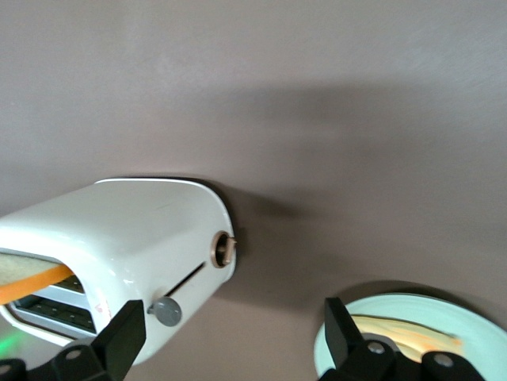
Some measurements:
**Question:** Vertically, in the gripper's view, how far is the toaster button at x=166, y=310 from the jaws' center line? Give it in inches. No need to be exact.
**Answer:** The toaster button at x=166, y=310 is 2 inches down.

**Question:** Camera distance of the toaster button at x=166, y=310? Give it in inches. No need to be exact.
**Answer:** Estimated at 9 inches.

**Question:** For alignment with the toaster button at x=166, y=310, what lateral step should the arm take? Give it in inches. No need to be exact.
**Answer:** 2 inches left to line up with the toaster button at x=166, y=310.

